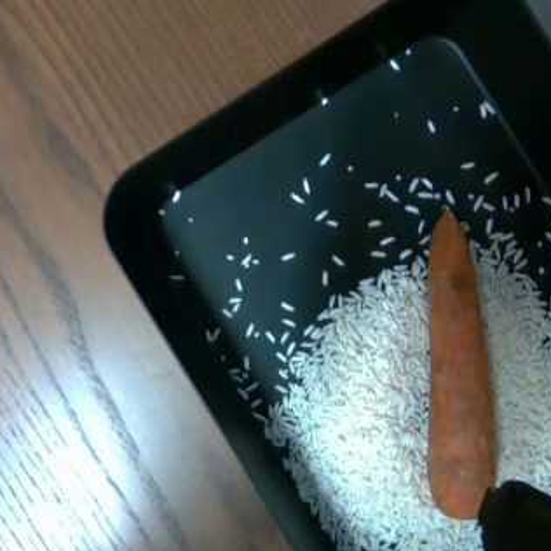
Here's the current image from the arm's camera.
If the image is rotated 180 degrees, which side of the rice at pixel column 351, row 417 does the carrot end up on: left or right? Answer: left
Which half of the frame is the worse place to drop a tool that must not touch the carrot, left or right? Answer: right
